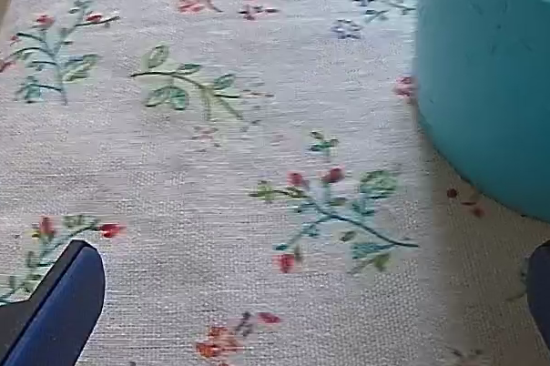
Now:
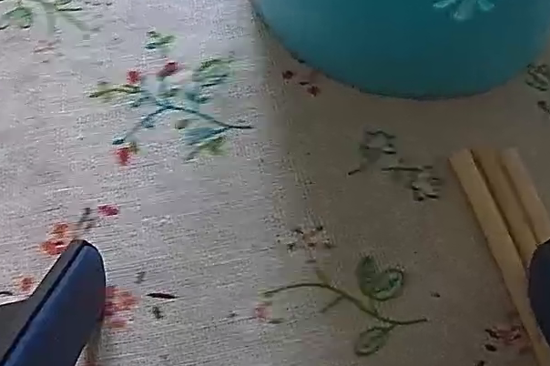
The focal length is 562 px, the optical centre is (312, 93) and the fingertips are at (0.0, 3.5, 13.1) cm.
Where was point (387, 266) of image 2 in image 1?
out of view
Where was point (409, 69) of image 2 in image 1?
out of view
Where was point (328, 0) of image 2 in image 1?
[512, 134]
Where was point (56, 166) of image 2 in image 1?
[213, 265]
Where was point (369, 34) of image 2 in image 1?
[546, 169]
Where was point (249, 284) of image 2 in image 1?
out of view
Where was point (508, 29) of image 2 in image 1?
out of view
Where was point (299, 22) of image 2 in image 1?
[472, 145]
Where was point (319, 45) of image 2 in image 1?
[488, 169]
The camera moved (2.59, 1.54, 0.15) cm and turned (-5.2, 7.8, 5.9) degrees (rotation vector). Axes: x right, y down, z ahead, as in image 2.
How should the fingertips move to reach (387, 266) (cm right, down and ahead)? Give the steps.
Match in image 1: out of view, so can't triangulate
Depth by eye: about 12.1 cm
Right of the camera: about 1.7 cm
Down from the camera: about 3.9 cm
From the fingertips = (right, down, depth) - fingertips = (1.7, 3.9, 12.1) - (0.0, 3.5, 13.1) = (1.7, 0.4, -1.0) cm
Between the fingers? yes
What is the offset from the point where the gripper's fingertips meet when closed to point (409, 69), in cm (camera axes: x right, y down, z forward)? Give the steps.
Match in image 1: out of view, so can't triangulate
Depth by eye: about 13.7 cm
Right of the camera = (x - centre x) * depth / focal length = (409 - 312) * 13.7 / 562 = 2.4 cm
Down from the camera = (y - centre y) * depth / focal length = (69 - 93) * 13.7 / 562 = -0.6 cm
From the fingertips = (right, down, depth) - fingertips = (2.4, -0.6, 13.7) - (0.0, 3.5, 13.1) = (2.4, -4.1, 0.6) cm
Between the fingers? no
